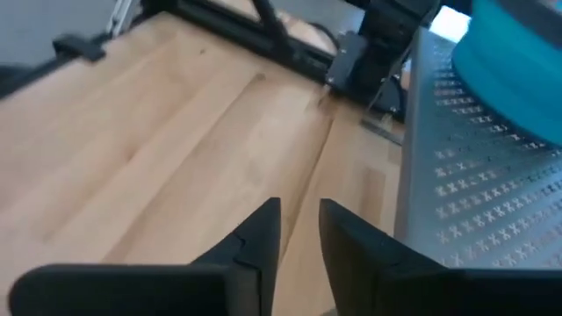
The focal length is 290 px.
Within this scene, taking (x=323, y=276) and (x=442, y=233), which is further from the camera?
(x=323, y=276)

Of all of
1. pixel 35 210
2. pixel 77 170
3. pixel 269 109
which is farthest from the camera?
pixel 269 109

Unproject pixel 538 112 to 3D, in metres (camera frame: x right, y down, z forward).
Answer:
(0.193, -0.035, 0.208)

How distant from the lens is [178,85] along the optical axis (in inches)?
14.96

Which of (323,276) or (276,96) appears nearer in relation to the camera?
(323,276)

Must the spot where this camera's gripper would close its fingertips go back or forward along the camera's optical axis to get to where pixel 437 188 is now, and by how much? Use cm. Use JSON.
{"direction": "forward", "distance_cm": 5.8}

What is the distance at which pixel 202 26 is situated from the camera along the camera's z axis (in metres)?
0.476

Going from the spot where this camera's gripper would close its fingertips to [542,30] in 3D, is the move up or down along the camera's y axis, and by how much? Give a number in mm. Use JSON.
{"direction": "up", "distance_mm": 104}

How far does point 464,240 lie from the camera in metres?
0.150

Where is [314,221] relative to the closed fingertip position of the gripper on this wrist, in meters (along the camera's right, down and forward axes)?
(0.029, 0.049, 0.200)

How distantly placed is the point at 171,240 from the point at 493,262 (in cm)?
23.7

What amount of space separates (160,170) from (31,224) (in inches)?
4.37

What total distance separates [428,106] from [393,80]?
27.6 cm

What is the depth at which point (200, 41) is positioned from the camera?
0.453 metres

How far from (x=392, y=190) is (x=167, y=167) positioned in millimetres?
278

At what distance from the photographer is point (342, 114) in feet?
1.436

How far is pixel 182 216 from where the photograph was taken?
0.273 metres

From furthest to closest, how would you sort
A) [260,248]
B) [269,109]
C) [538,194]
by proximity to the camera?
1. [269,109]
2. [538,194]
3. [260,248]

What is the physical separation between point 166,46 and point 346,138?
0.979ft

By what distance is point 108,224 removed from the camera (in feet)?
0.820

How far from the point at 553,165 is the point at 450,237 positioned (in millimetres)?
137

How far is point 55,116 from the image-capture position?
30.2cm

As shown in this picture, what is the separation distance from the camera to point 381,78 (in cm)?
43.6

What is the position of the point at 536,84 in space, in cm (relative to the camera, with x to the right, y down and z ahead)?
(18.1, -5.3, 19.8)

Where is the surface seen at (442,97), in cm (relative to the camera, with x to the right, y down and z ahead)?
(13.3, -5.0, 23.0)

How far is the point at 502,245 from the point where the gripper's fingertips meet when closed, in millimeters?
126

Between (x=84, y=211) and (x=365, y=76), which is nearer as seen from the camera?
(x=84, y=211)
